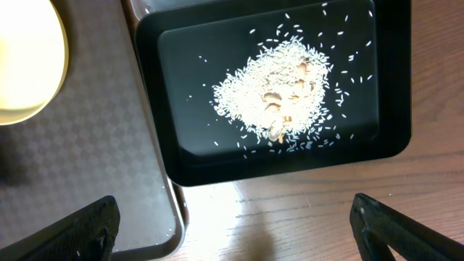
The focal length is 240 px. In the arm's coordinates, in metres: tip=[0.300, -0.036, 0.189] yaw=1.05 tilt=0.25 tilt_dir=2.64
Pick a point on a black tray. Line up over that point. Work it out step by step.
Black tray: at (201, 30)
Spot straight below the gripper: (231, 129)
Gap right in the picture ≈ -0.035 m
Gap up in the picture ≈ 0.116 m
Picture right, in the arm's axes = (cos(yaw), sin(yaw)) = (cos(1.05), sin(1.05)) = (0.498, 0.867)
Picture up, in the arm's axes = (-sin(yaw), cos(yaw)) = (-0.867, 0.498)
Move = gap right * picture right + gap up * picture up = -0.035 * (0.498, 0.867) + 0.116 * (-0.867, 0.498) = (-0.118, 0.027) m
Target = tip + move = (0.300, -0.036) + (-0.118, 0.027) = (0.182, -0.009) m
Length of the move = sqrt((-0.118)^2 + 0.027^2) = 0.121 m
Lined up already (within 0.02 m)? 0.121 >= 0.02, so no
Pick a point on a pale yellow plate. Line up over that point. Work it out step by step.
Pale yellow plate: at (34, 51)
Spot straight below the gripper: (231, 129)
Gap right in the picture ≈ -0.234 m
Gap up in the picture ≈ 0.092 m
Picture right, in the arm's axes = (cos(yaw), sin(yaw)) = (cos(1.05), sin(1.05)) = (0.498, 0.867)
Picture up, in the arm's axes = (-sin(yaw), cos(yaw)) = (-0.867, 0.498)
Move = gap right * picture right + gap up * picture up = -0.234 * (0.498, 0.867) + 0.092 * (-0.867, 0.498) = (-0.196, -0.157) m
Target = tip + move = (0.300, -0.036) + (-0.196, -0.157) = (0.104, -0.193) m
Length of the move = sqrt((-0.196)^2 + (-0.157)^2) = 0.251 m
Lined up already (within 0.02 m)? 0.251 >= 0.02, so no
